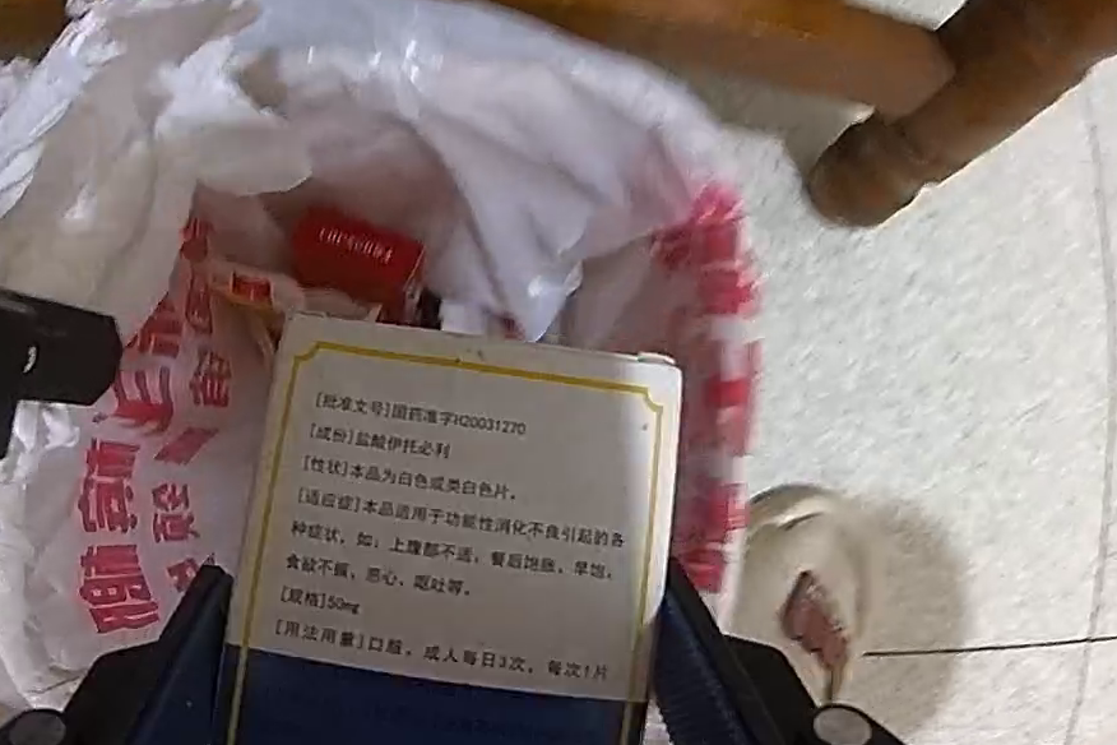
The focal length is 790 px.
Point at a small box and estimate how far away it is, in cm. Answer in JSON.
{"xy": [454, 558], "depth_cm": 10.3}
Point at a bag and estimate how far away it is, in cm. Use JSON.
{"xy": [554, 172], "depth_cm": 23.9}
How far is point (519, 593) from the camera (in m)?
0.102
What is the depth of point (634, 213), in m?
0.235
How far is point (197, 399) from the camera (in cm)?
30.4
